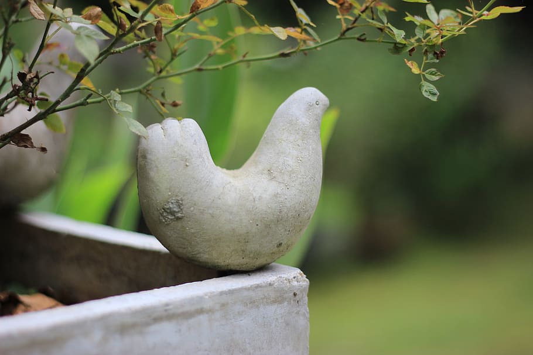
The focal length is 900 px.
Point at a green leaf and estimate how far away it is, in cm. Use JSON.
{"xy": [500, 11], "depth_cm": 59.1}
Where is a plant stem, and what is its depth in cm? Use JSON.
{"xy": [214, 68], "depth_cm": 67.5}
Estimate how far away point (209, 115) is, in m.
0.918
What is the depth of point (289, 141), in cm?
62.2
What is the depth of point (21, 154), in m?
0.771
